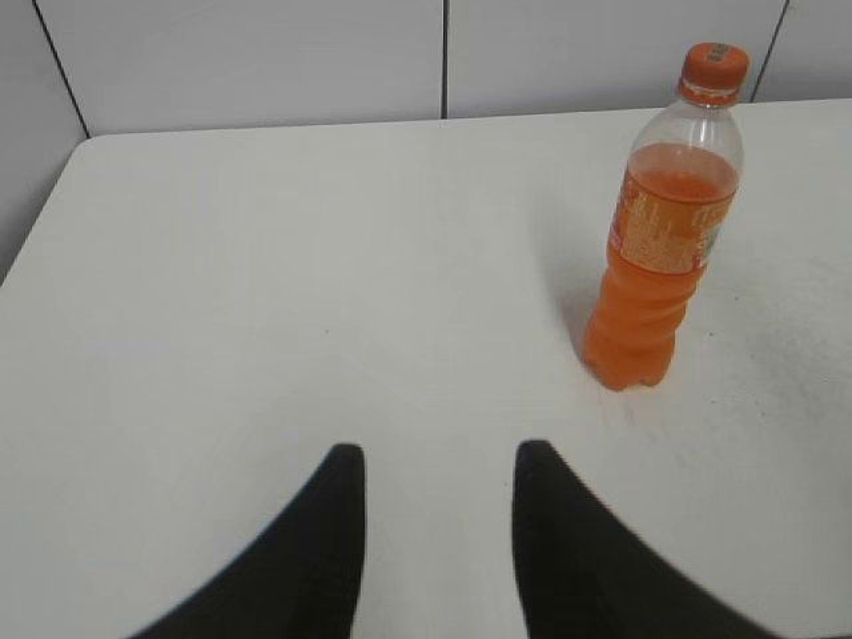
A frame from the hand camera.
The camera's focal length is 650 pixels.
Prompt: I need the width of the bottle located at <659, 254>. I need it in cm. A rough figure will do. Answer in JSON.
Response: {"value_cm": 6}

